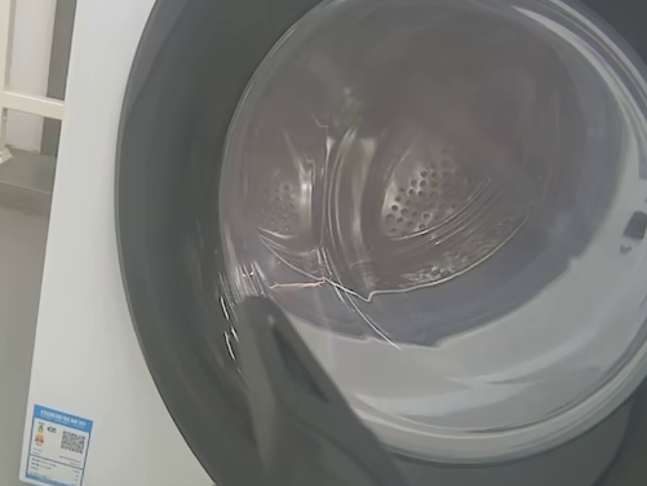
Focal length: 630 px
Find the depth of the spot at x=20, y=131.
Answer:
57.0 in
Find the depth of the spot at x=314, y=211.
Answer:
24.2 in
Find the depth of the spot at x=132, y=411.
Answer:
25.2 in
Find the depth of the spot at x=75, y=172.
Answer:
21.2 in
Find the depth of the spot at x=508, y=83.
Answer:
22.8 in
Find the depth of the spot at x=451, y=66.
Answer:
22.5 in
